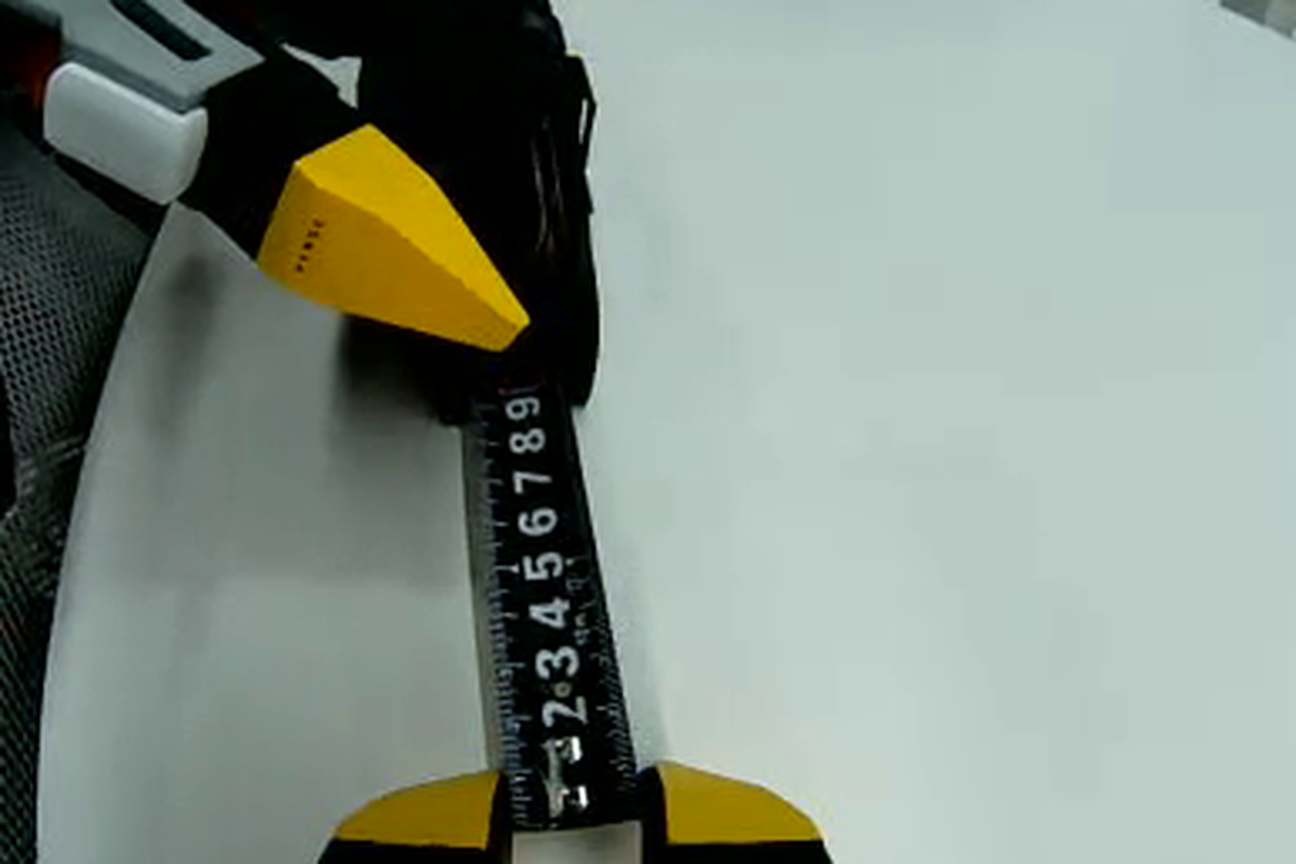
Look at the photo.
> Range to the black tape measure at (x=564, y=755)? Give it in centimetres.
~11.1 centimeters
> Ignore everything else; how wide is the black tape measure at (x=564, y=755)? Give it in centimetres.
~2.2 centimeters
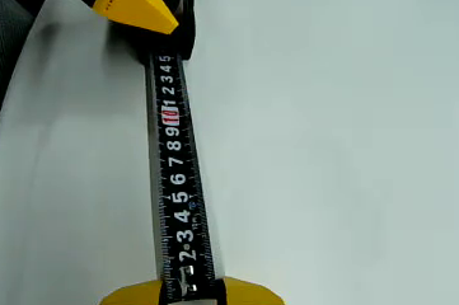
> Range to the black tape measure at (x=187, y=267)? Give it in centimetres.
~11.2 centimeters
